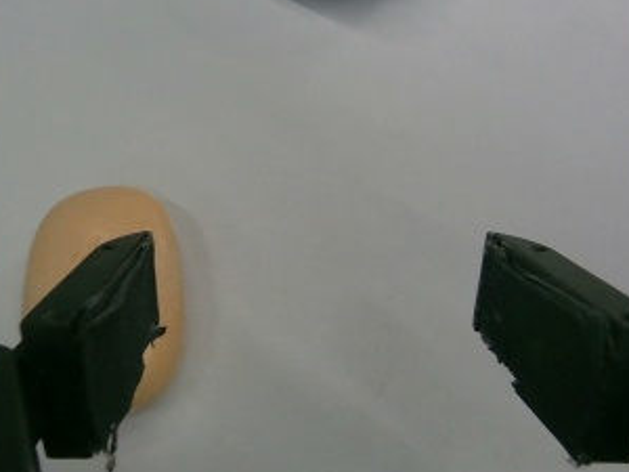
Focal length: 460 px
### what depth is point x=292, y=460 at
Approximately 16.2 centimeters

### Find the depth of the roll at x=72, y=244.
Approximately 16.6 centimeters

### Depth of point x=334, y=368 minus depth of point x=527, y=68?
Approximately -9.0 centimeters

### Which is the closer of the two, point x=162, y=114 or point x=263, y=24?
Point x=162, y=114

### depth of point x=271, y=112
Approximately 23.6 centimeters

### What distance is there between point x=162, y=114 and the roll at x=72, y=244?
Approximately 9.2 centimeters

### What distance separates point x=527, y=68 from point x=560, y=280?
Approximately 23.3 centimeters

